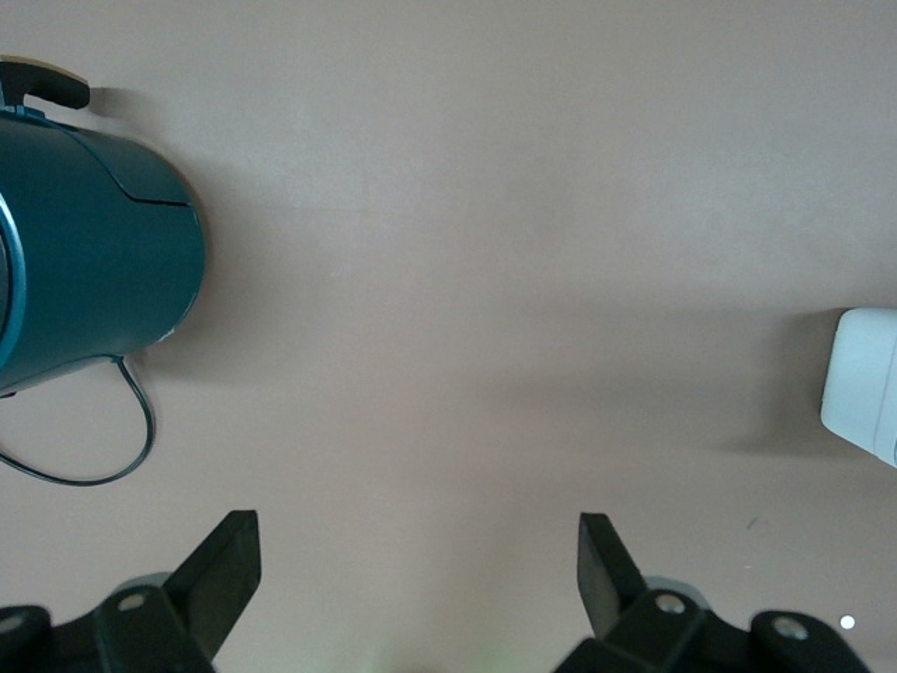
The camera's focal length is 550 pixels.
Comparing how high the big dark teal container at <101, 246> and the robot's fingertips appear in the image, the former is higher.
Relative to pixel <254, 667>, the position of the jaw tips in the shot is higher.
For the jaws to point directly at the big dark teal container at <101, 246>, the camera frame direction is up.
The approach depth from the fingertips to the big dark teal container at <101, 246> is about 0.257 meters.
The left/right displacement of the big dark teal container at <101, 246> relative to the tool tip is 0.258 meters to the left.
